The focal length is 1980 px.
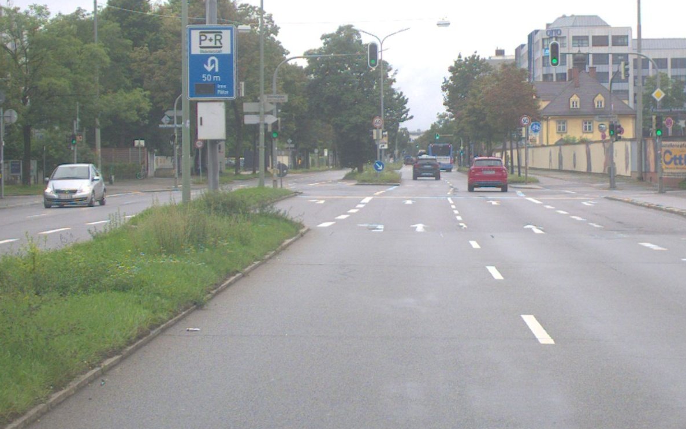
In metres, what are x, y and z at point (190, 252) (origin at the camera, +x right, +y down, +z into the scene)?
(-1.85, 0.46, 24.16)

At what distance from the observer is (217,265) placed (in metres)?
23.0

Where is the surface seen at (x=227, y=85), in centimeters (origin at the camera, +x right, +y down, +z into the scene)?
(-233, -258, 3996)

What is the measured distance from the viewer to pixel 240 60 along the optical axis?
131 feet

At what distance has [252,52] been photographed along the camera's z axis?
39.9 m

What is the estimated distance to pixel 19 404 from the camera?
1078cm

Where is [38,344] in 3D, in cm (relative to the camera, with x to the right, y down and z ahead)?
(-190, 80, 1241)

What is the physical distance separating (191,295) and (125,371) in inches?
188

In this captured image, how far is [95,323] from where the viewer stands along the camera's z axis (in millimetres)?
14887

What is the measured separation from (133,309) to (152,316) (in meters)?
0.29

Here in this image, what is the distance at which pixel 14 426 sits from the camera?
10.5m

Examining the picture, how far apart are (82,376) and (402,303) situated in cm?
884

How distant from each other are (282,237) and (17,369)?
20789mm

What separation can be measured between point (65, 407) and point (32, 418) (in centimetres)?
82

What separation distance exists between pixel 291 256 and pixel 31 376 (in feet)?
61.4

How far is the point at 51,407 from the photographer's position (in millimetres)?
11375

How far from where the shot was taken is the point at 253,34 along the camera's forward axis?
130ft

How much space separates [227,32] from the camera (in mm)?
39902
